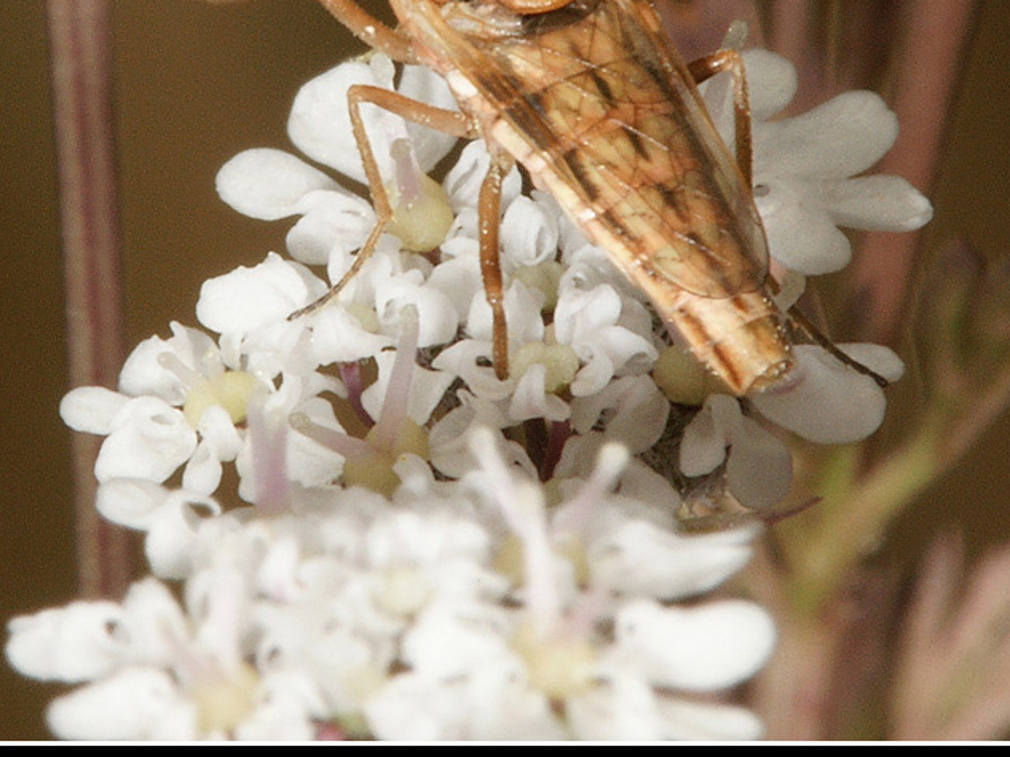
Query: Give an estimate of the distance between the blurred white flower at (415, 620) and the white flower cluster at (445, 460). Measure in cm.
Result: 0.3 cm.
